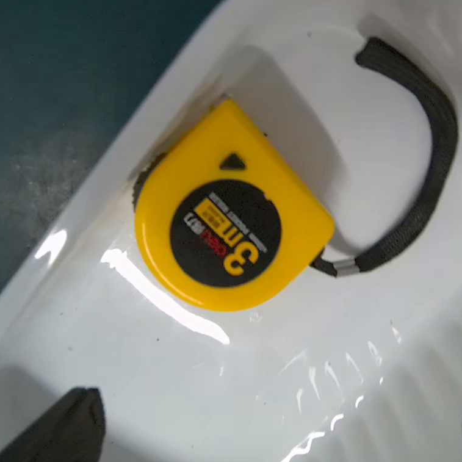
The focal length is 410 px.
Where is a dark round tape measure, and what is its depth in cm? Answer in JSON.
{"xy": [225, 227], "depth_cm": 12.9}
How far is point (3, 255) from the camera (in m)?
0.152
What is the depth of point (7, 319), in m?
0.090
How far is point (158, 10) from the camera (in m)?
0.131
